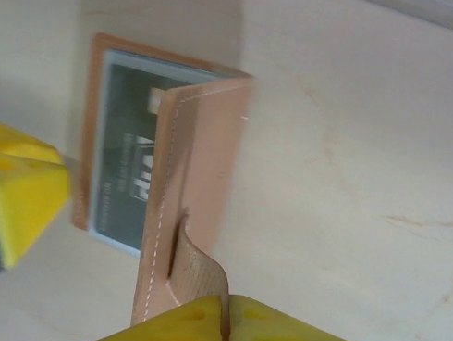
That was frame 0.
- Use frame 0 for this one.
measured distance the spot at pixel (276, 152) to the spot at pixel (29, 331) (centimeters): 21
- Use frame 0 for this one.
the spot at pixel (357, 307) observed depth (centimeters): 17
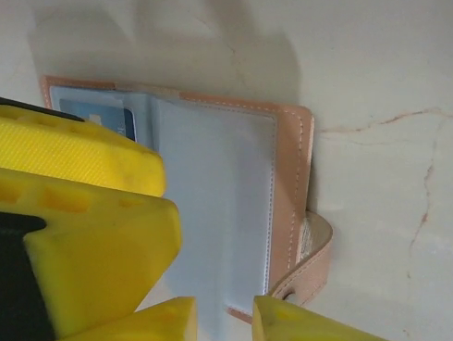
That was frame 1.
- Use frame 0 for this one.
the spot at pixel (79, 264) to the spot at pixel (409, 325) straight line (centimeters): 18
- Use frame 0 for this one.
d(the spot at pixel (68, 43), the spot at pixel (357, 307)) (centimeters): 19
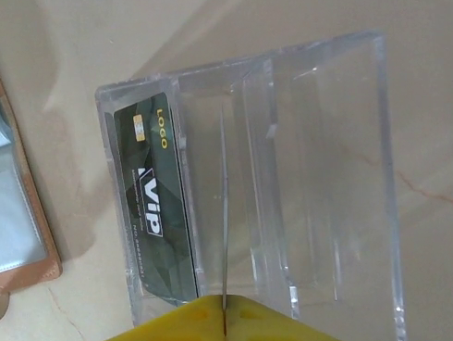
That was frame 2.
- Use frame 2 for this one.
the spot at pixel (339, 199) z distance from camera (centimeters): 17
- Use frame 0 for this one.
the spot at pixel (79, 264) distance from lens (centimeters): 21
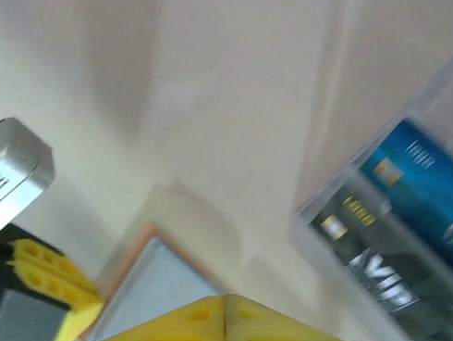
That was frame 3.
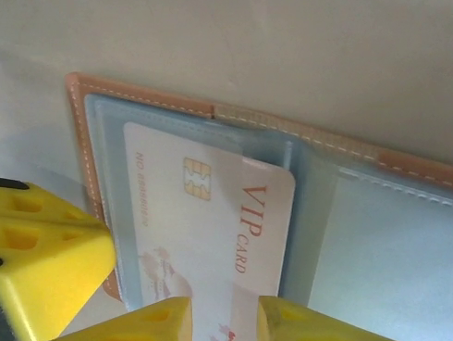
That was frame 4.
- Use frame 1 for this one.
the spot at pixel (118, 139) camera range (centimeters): 12
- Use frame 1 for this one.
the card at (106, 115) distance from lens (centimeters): 17
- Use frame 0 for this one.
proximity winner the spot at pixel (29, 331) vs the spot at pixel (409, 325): spot at pixel (409, 325)
